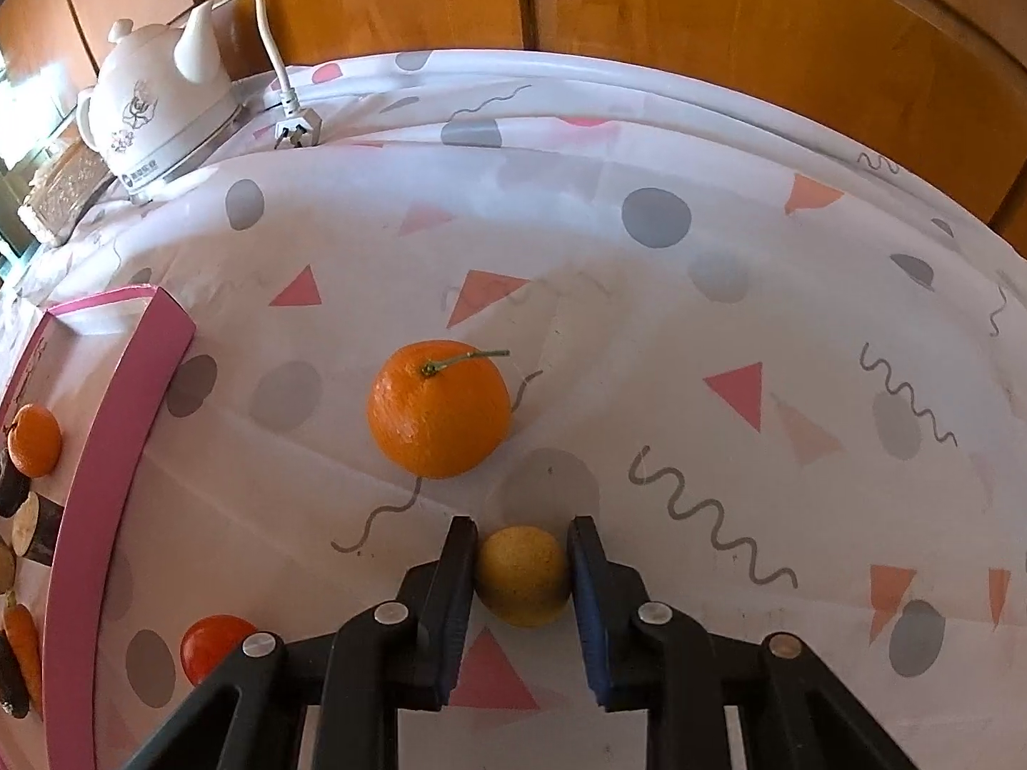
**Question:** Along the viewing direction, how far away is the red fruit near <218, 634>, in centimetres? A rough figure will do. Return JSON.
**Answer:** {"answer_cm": 9}

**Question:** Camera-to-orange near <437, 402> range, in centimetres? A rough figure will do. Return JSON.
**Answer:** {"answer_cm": 11}

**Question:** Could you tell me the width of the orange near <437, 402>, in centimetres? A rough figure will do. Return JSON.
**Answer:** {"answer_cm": 4}

